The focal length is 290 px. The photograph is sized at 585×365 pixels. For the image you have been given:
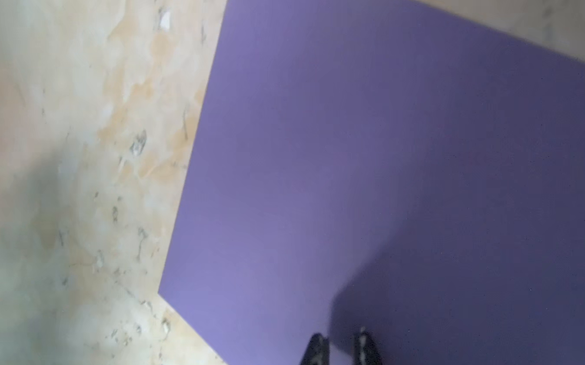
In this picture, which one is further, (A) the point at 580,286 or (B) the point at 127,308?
(B) the point at 127,308

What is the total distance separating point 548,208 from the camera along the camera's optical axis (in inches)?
2.37

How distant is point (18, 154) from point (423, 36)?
26.0cm

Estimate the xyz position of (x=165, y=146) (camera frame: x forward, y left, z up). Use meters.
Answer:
(0.136, 0.054, 0.015)

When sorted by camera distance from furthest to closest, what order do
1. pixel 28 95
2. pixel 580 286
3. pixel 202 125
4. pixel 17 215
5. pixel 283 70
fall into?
pixel 17 215 > pixel 28 95 > pixel 202 125 > pixel 283 70 > pixel 580 286

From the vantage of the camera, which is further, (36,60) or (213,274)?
(36,60)

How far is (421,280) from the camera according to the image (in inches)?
3.08

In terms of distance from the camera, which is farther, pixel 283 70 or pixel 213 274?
pixel 213 274

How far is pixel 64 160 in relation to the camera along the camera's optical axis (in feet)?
0.613

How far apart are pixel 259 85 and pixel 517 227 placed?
8.6 centimetres

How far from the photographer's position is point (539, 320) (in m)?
0.064

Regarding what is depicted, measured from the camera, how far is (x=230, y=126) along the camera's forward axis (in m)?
0.112

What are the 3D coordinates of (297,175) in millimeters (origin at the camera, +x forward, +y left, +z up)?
(98, -3, 2)

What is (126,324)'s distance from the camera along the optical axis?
0.579ft

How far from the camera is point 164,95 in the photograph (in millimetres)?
132

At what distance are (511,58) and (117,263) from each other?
19.3 cm

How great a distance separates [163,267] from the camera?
0.150 m

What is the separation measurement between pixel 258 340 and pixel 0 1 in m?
0.240

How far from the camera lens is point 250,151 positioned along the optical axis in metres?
0.108

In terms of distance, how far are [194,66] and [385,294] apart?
0.104 m

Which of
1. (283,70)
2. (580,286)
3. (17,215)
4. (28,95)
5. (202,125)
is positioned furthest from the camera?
(17,215)

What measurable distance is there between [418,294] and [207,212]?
0.281 ft

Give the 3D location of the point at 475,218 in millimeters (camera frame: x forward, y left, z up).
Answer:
(69, -47, -9)
